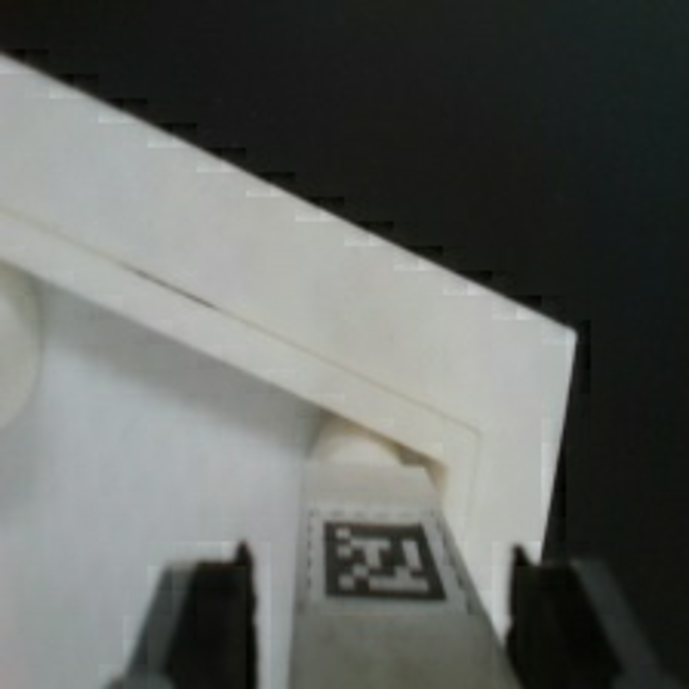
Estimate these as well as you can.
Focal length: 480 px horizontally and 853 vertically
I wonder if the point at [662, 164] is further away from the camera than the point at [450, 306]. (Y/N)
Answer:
Y.
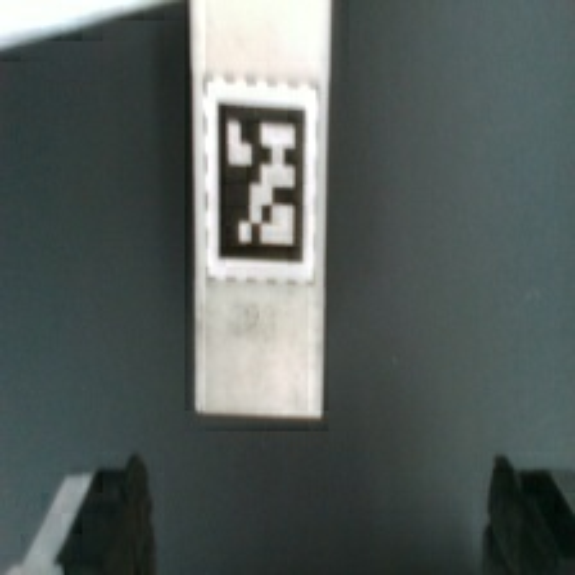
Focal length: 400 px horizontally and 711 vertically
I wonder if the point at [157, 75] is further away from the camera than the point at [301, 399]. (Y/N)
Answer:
Y.
